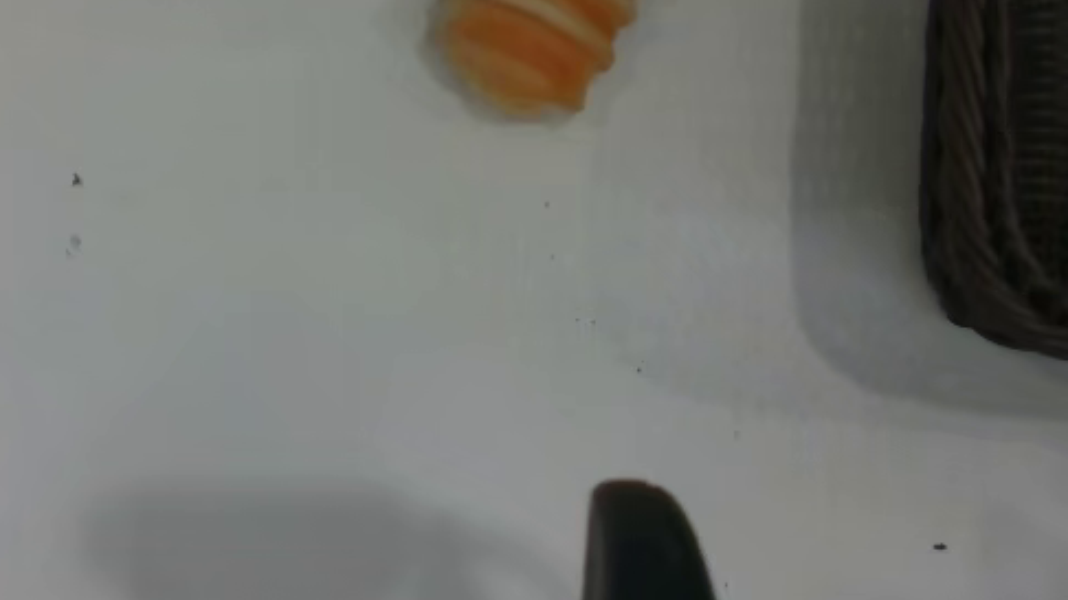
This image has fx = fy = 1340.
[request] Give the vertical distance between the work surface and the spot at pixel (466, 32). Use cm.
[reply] 3.2 cm.
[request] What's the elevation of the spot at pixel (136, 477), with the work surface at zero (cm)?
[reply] 0.0 cm.
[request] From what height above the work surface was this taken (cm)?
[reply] 42.5 cm.
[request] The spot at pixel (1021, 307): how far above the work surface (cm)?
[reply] 9.8 cm.
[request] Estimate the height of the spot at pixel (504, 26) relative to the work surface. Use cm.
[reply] 3.9 cm.
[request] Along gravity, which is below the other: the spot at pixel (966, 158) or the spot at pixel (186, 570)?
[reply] The spot at pixel (186, 570).
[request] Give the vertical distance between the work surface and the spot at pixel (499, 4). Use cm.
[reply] 4.0 cm.
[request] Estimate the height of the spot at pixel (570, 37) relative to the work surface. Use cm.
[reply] 3.9 cm.
